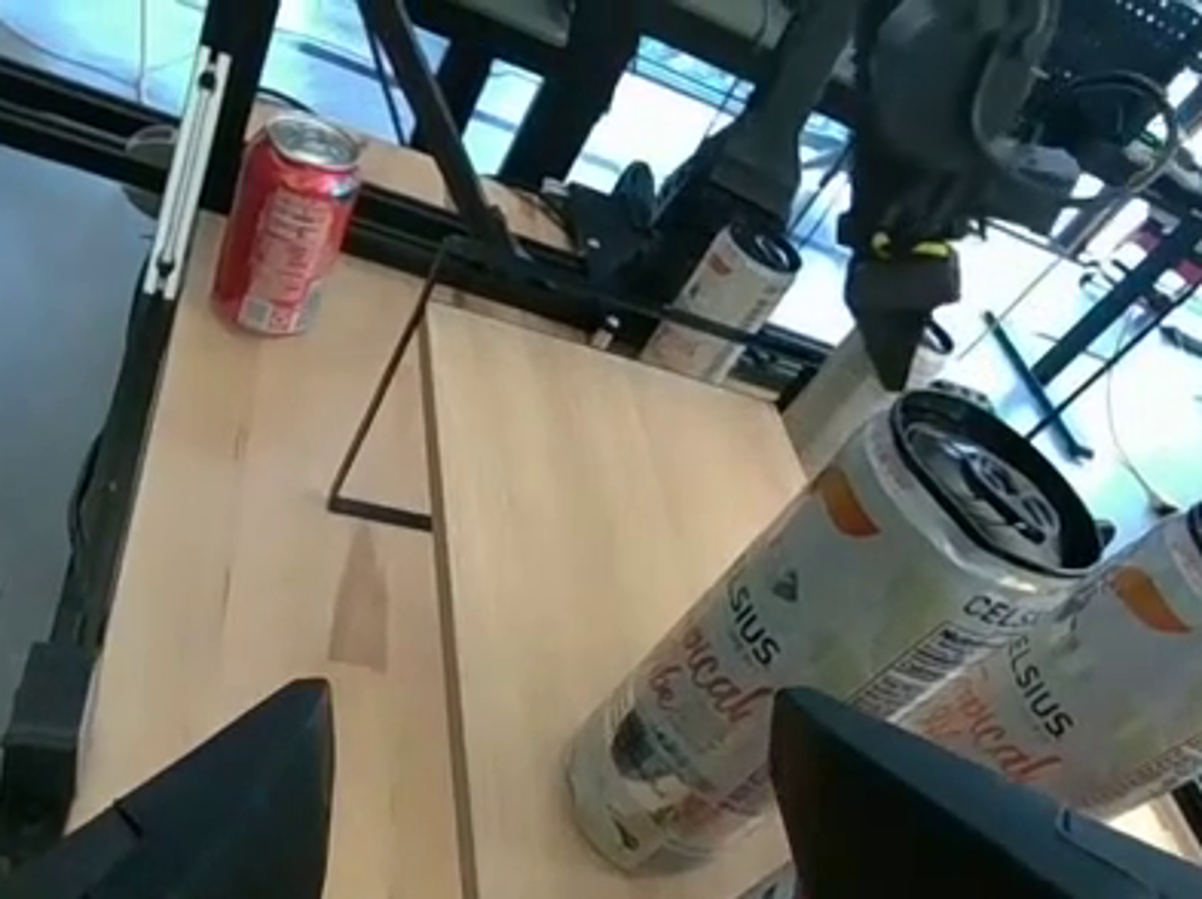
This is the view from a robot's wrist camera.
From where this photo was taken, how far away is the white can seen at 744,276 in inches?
The camera is 24.7 inches from the white can seen at 744,276.
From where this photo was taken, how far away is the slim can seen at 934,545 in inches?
The camera is 7.9 inches from the slim can seen at 934,545.
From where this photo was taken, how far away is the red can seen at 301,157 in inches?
The camera is 21.2 inches from the red can seen at 301,157.
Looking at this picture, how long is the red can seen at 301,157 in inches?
Probably 5.0 inches.
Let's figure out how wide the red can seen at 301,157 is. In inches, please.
Looks like 2.4 inches.
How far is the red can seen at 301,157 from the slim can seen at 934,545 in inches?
approx 17.5 inches
